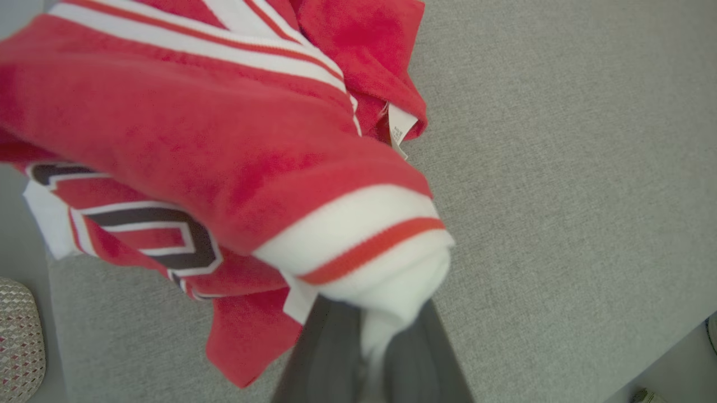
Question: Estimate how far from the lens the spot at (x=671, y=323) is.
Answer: ~0.181 m

